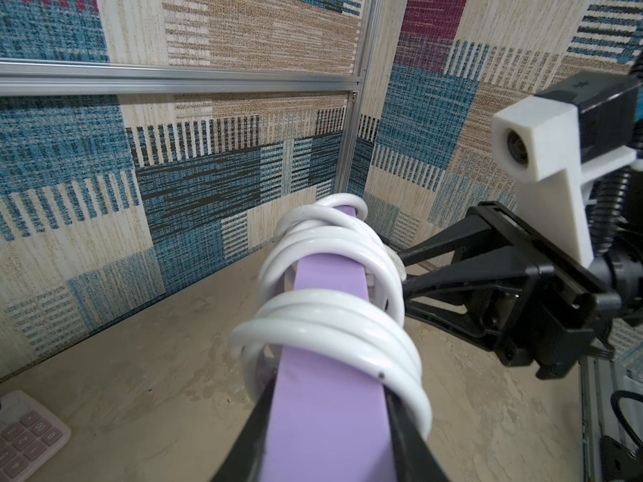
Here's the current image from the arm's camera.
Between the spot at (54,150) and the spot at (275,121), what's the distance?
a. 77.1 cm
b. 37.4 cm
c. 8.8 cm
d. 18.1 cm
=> b
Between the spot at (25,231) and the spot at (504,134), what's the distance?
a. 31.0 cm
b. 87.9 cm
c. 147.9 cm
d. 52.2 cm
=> d
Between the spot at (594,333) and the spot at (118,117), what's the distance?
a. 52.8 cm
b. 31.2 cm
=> a
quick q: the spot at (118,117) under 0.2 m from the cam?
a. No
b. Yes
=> a
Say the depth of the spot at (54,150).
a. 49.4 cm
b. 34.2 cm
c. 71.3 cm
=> b
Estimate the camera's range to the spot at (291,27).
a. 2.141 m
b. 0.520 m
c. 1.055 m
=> b
